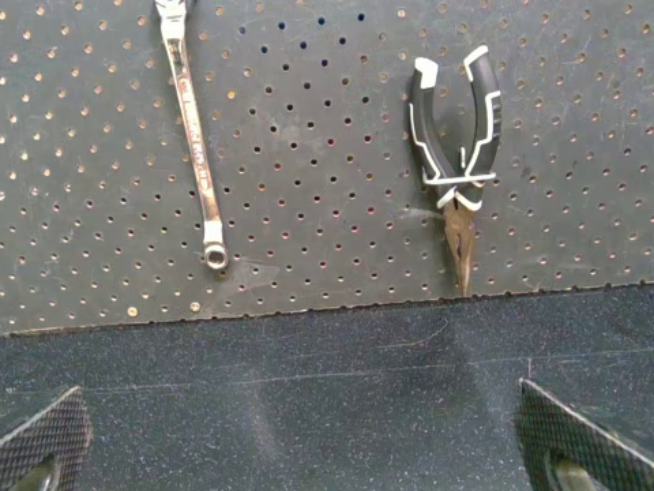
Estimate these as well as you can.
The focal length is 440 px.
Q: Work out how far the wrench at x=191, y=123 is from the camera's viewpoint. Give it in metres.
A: 0.287
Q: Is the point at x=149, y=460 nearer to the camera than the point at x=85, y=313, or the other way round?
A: point at x=149, y=460
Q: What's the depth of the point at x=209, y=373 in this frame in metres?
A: 0.305
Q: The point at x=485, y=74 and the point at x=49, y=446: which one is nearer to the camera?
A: point at x=49, y=446
